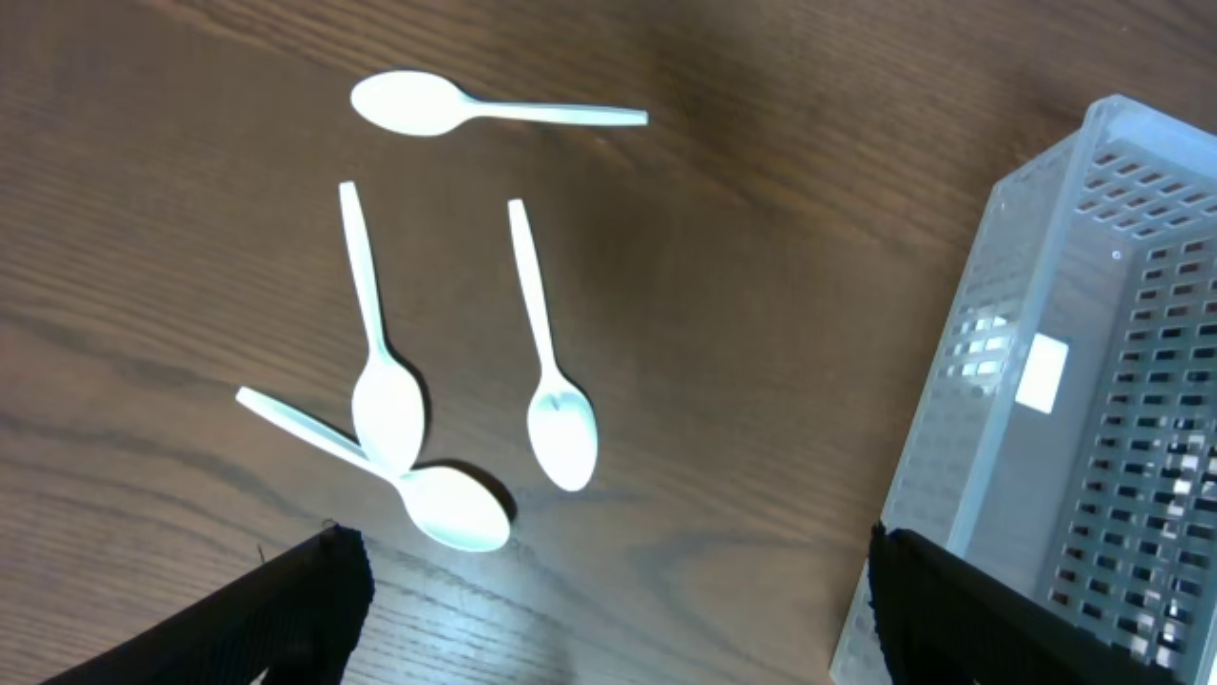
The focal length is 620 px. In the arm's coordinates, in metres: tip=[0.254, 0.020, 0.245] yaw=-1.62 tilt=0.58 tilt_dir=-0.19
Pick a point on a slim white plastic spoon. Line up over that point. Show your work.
Slim white plastic spoon: pixel (563, 438)
Spot straight below the gripper: (569, 454)
Gap right in the picture ≈ -0.002 m
Gap up in the picture ≈ 0.009 m
Picture right, in the arm's axes = (cos(yaw), sin(yaw)) = (cos(-1.62), sin(-1.62)) = (-0.049, -0.999)
Picture up, in the arm's axes = (-sin(yaw), cos(yaw)) = (0.999, -0.049)
Move = gap right · picture right + gap up · picture up = -0.002 · (-0.049, -0.999) + 0.009 · (0.999, -0.049) = (0.009, 0.002) m
Goal = tip + move = (0.254, 0.020) + (0.009, 0.002) = (0.263, 0.022) m
Length of the move = √(0.009² + 0.002²) = 0.009 m
Lined up already (within 0.02 m)? 0.009 < 0.02, so yes
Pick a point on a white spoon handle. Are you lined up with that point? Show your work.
White spoon handle: pixel (348, 198)
Spot straight below the gripper: (569, 454)
Gap right in the picture ≈ -0.129 m
Gap up in the picture ≈ 0.144 m
Picture right, in the arm's axes = (cos(yaw), sin(yaw)) = (cos(-1.62), sin(-1.62)) = (-0.049, -0.999)
Picture up, in the arm's axes = (-sin(yaw), cos(yaw)) = (0.999, -0.049)
Move = gap right · picture right + gap up · picture up = -0.129 · (-0.049, -0.999) + 0.144 · (0.999, -0.049) = (0.150, 0.122) m
Goal = tip + move = (0.254, 0.020) + (0.150, 0.122) = (0.404, 0.142) m
Length of the move = √(0.150² + 0.122²) = 0.193 m
Lined up (within 0.02 m)? 0.193 ≥ 0.02, so no
